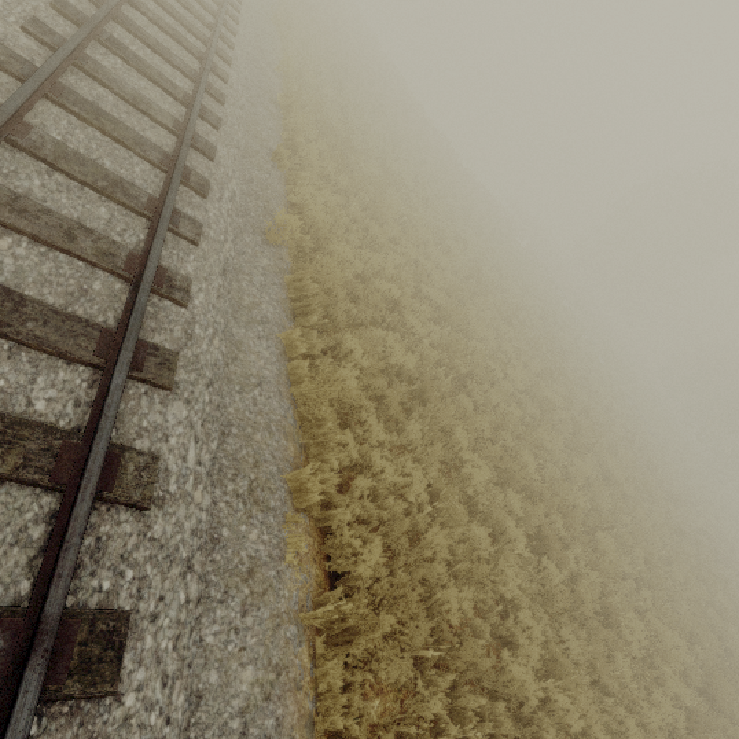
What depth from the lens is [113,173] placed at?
481 cm

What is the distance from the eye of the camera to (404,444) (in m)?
7.32

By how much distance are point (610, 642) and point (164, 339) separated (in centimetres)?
905

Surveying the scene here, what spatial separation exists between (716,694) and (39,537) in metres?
14.1

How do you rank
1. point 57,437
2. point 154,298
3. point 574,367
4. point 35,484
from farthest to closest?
point 574,367, point 154,298, point 57,437, point 35,484

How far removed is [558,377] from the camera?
1630 cm

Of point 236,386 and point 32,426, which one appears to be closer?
point 32,426

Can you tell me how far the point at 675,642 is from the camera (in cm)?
1018

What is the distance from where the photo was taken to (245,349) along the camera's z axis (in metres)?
5.15

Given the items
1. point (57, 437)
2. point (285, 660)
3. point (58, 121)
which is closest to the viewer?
point (57, 437)

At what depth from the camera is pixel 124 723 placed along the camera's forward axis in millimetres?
2606

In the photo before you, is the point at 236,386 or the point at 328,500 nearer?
the point at 236,386

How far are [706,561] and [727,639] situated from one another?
3592 mm

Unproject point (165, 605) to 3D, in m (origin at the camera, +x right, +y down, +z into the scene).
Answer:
(-1.39, 1.60, 3.08)

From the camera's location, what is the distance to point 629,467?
1688 centimetres

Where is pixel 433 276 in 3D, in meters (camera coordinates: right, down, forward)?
(1.81, -2.65, 12.31)

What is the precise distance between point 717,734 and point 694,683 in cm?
89

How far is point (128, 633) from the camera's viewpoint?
9.29ft

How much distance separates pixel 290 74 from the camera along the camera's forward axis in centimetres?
1330

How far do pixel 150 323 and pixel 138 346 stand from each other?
15.4 inches
